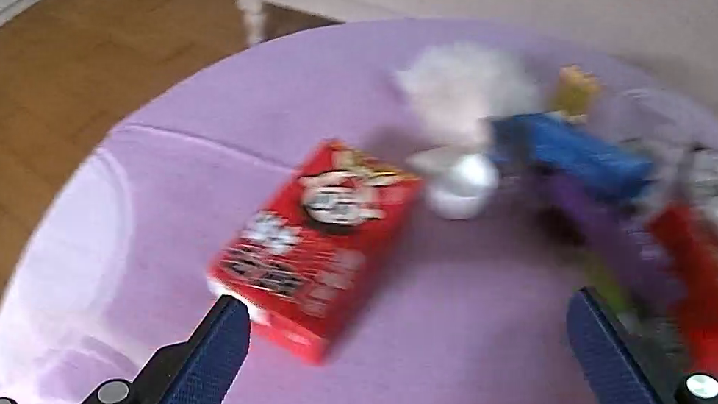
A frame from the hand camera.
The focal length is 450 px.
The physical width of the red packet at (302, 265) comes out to 5.1 centimeters.
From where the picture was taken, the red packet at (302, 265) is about 16.0 centimeters away.
